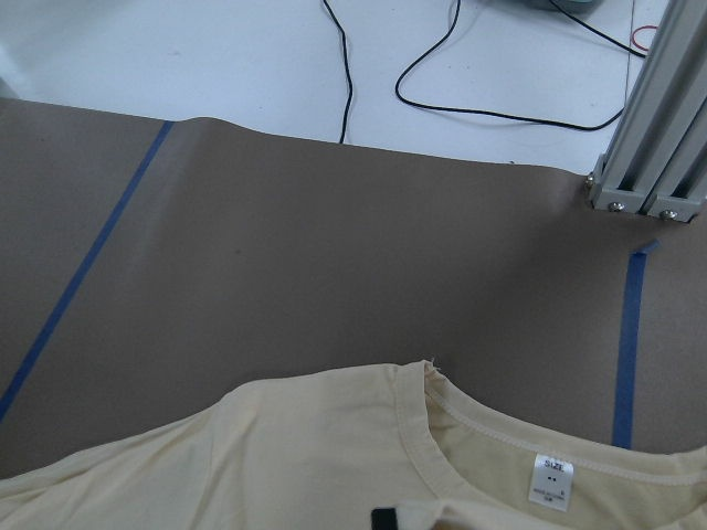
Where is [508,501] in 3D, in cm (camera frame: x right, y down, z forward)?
(8.6, 13.3, 28.5)

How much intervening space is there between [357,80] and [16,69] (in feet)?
1.635

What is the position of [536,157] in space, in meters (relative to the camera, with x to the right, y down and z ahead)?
(0.187, -0.109, 0.527)

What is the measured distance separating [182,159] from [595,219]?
1.108 ft

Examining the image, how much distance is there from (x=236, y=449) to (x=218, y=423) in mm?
20

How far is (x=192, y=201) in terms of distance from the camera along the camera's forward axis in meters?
0.424

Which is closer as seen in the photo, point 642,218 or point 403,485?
point 403,485

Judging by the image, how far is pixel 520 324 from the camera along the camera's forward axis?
0.334 metres

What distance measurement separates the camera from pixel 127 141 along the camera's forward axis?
0.469m

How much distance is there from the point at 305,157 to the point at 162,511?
0.912ft

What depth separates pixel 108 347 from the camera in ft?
1.213

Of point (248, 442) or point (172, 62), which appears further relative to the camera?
point (172, 62)

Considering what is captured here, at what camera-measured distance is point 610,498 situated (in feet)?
0.914

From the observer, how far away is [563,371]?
12.41 inches

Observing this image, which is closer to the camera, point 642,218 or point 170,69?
point 642,218

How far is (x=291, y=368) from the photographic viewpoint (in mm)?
344

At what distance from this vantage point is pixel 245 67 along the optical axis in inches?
25.63

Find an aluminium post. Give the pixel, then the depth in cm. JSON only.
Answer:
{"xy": [652, 131], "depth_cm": 29.9}
